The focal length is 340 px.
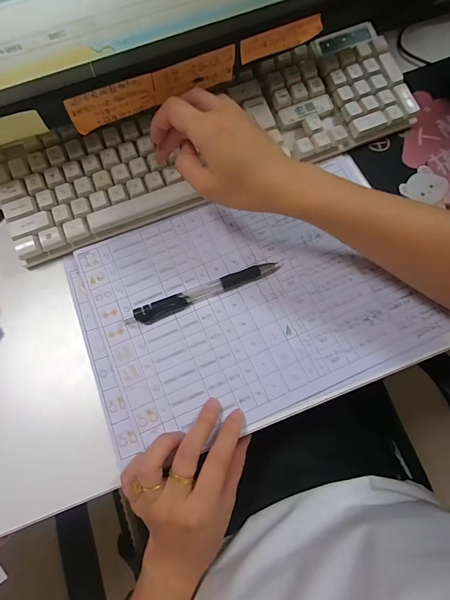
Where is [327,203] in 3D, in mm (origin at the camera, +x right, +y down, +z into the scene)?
(75, -71, 258)

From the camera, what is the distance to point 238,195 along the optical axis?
0.903ft

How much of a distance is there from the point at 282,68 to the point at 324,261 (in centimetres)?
20.4

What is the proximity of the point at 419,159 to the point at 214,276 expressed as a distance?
25.2 centimetres

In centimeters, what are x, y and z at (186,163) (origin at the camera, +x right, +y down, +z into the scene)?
(-3.3, -11.5, 28.2)

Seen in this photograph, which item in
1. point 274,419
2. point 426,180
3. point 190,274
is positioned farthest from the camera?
point 426,180

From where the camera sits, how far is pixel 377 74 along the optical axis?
1.188 feet

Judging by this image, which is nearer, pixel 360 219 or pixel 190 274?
pixel 360 219

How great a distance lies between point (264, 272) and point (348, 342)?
0.317 feet

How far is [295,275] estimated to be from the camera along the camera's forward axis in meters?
0.331

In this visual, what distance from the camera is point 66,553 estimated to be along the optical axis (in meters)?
0.380

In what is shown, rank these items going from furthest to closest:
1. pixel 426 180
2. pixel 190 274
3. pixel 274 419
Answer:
pixel 426 180
pixel 190 274
pixel 274 419

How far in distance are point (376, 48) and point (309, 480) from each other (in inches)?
17.34

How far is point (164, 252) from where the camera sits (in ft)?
1.098

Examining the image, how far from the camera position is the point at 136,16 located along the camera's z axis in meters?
0.248

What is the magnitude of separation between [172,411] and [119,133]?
268mm

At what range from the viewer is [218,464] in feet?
0.861

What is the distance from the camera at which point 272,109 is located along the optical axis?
354mm

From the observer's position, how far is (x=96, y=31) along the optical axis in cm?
24.5

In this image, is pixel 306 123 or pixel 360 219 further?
pixel 306 123

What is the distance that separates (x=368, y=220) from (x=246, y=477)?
254 millimetres

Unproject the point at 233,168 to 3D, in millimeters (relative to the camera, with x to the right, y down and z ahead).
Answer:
(6, -101, 263)
